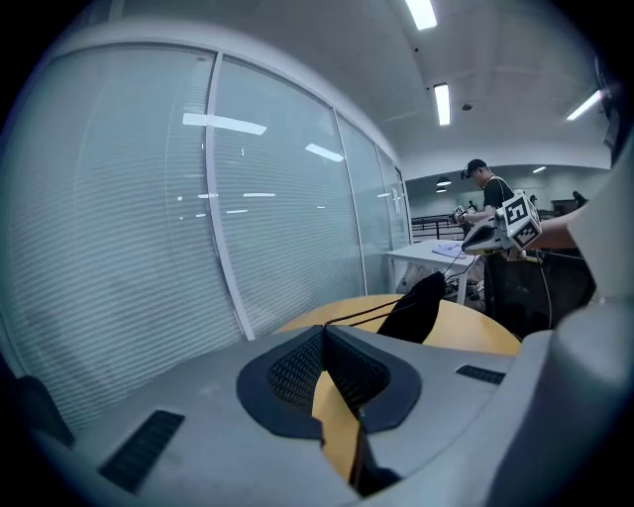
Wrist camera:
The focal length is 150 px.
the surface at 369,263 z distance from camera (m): 1.5
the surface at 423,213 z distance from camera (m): 4.0
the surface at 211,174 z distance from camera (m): 0.5
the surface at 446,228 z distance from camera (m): 3.5
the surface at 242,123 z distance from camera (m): 0.5
